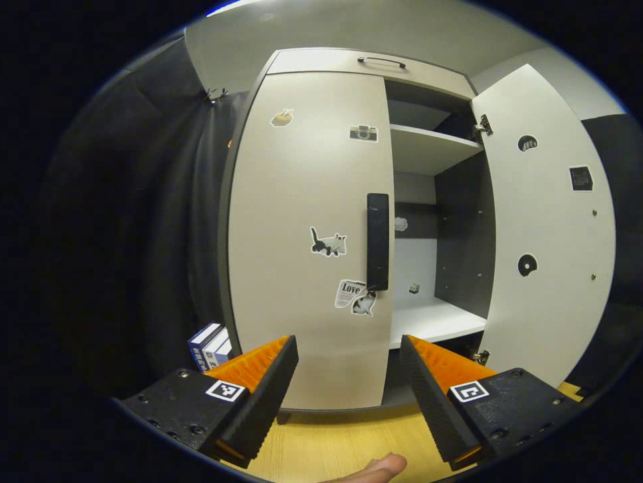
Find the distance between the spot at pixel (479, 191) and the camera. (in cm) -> Roughly 37.2 cm
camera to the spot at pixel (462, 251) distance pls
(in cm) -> Roughly 46.0 cm
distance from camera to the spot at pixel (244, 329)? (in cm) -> Roughly 30.1 cm
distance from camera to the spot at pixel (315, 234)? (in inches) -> Roughly 11.8 in
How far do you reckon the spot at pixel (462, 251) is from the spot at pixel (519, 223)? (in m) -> Roughly 0.222 m
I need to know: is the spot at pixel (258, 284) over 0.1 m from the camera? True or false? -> True
